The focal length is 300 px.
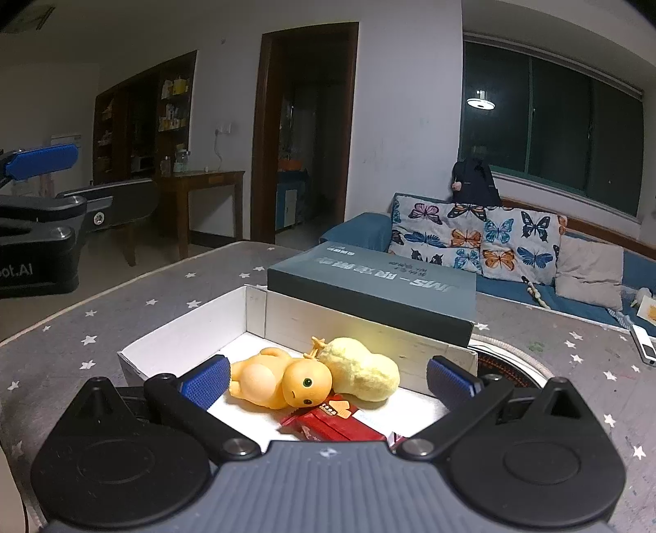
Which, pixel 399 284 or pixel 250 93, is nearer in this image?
pixel 399 284

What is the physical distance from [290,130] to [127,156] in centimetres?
239.4

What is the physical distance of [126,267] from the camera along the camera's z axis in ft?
7.544

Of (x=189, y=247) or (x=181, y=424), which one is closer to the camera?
(x=181, y=424)

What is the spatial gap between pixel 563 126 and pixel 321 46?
230.5 cm

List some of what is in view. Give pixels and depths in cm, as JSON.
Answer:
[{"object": "orange doll", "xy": [283, 379], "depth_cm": 24.1}, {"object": "white box", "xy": [188, 340], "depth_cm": 29.1}]

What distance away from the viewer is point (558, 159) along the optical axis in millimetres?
2015

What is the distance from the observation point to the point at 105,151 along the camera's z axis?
330.1 centimetres

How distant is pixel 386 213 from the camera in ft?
7.069

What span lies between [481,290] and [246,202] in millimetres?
2041

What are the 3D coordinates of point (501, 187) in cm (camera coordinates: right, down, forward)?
(147.6, -81.2, 219.5)

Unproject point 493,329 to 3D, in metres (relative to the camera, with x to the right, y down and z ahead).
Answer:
(0.269, 0.075, 0.439)

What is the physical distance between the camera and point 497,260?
164.3 cm

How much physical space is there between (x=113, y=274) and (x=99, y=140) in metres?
2.730

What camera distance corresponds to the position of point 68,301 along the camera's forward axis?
5.321 feet

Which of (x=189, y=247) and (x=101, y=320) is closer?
(x=101, y=320)

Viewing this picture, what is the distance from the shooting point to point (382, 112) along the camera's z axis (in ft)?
6.251

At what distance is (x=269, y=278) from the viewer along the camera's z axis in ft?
1.376
